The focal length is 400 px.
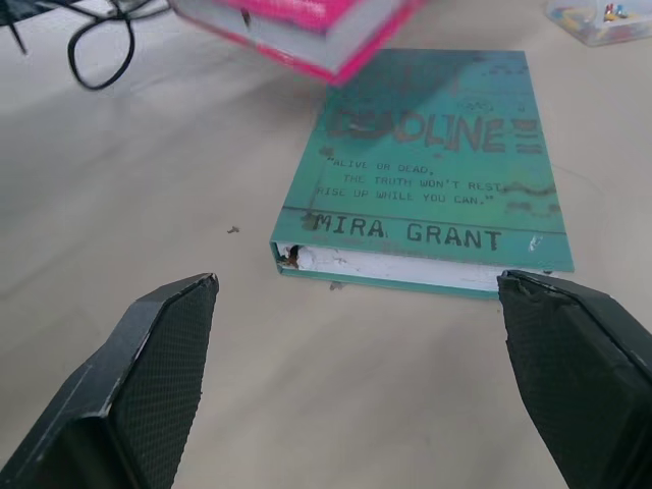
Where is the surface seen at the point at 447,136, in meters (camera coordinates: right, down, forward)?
(0.084, -0.074, 0.266)

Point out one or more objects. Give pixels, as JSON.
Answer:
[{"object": "book", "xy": [306, 20]}, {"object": "black cable", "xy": [97, 47]}]

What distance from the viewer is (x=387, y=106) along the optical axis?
29.3 centimetres

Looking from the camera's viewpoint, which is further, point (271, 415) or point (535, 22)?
point (535, 22)

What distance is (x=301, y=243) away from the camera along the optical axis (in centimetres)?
22.1

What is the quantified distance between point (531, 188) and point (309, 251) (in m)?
0.13

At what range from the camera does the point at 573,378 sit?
6.9 cm

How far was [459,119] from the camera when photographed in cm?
27.6

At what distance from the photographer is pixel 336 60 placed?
0.21 metres

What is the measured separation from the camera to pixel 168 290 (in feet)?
0.27

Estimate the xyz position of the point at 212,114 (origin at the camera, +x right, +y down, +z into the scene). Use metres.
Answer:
(-0.100, -0.120, 0.360)

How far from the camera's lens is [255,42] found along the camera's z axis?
9.76 inches

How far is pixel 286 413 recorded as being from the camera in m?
0.19

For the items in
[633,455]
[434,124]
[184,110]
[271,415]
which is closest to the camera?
[633,455]

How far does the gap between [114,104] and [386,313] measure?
0.34m

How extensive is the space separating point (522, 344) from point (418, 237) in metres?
0.13

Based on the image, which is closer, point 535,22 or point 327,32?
point 327,32

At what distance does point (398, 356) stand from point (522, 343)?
12.2cm
